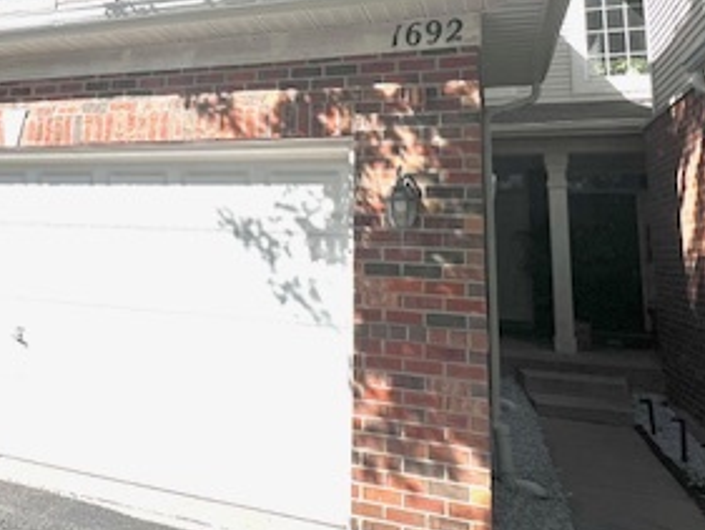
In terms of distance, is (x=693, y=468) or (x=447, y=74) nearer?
(x=447, y=74)

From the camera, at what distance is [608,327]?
10.6 meters

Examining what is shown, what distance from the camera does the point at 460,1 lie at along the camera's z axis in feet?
13.3

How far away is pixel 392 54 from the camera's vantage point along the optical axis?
13.7ft

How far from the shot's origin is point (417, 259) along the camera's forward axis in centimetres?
412

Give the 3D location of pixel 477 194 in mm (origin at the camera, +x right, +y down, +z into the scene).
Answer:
(672, -440, 4061)

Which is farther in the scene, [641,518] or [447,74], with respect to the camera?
[641,518]

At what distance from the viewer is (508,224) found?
466 inches

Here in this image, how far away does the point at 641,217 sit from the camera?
422 inches

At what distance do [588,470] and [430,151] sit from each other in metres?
3.52

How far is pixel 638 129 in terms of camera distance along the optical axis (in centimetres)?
992

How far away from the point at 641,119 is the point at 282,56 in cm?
682

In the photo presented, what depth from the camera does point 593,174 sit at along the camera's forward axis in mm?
10913

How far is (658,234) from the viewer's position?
9.52 meters

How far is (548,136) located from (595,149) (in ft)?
2.71

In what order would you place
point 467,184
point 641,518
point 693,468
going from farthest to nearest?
1. point 693,468
2. point 641,518
3. point 467,184

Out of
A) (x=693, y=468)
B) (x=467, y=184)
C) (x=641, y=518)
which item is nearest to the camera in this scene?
(x=467, y=184)

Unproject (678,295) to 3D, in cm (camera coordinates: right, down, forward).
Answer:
(354, 20, 879)

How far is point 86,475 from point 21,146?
2.44 m

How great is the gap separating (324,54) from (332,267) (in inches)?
54.0

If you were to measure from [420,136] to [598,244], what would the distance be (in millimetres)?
7305

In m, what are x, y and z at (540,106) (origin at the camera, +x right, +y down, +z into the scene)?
(2.54, -2.31, 9.98)
